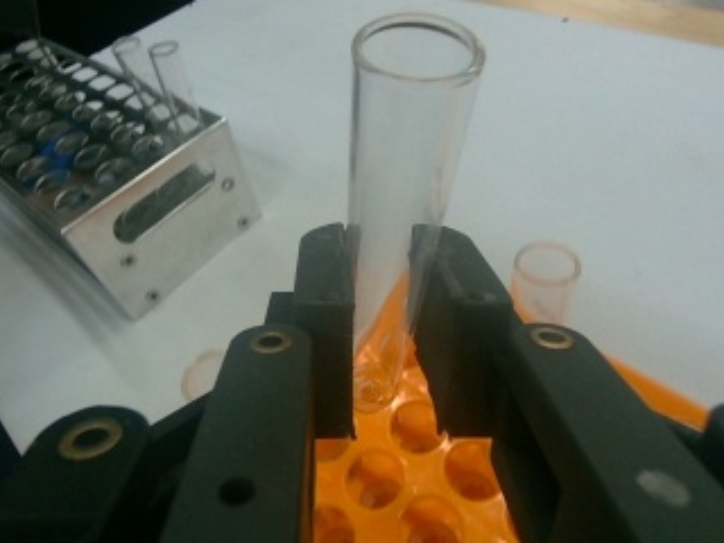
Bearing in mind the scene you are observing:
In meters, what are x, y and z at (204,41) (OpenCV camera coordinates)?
(-0.161, -0.235, 0.496)

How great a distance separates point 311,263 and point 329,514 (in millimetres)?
101

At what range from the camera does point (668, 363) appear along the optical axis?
8.61 inches

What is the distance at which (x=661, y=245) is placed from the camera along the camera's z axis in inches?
10.25

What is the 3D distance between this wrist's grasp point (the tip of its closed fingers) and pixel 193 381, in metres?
0.165

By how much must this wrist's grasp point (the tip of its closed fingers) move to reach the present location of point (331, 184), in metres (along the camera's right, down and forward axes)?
(-0.025, -0.067, 0.214)

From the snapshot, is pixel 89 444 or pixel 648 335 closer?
pixel 89 444

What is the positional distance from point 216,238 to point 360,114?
0.789 ft

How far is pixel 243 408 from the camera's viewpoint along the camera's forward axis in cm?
6.1

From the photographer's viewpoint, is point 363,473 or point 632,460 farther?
point 363,473

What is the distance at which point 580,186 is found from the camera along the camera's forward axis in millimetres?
295

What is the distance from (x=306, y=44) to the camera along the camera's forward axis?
1.517 feet

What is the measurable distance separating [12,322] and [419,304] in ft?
0.968

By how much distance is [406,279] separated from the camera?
8.5 cm

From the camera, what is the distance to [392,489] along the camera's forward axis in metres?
0.154

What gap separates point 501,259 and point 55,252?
28.6 cm

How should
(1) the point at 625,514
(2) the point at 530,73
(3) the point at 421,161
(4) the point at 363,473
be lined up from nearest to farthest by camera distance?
(1) the point at 625,514 → (3) the point at 421,161 → (4) the point at 363,473 → (2) the point at 530,73

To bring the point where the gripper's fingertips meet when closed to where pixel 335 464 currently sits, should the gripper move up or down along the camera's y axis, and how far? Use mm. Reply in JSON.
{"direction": "down", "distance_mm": 55}

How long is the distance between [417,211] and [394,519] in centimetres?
11.1

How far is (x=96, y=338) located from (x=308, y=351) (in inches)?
9.59

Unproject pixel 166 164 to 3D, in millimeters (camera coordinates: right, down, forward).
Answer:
(-100, -55, 246)

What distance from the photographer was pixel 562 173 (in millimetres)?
305

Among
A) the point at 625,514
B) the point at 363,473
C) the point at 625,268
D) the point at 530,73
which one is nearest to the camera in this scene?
the point at 625,514

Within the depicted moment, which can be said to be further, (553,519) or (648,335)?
(648,335)

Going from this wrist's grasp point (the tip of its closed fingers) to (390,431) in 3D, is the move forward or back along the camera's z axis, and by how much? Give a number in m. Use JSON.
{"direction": "forward", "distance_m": 0.053}

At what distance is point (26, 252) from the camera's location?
32.5cm

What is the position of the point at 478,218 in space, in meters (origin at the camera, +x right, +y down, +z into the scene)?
(0.068, -0.031, 0.289)
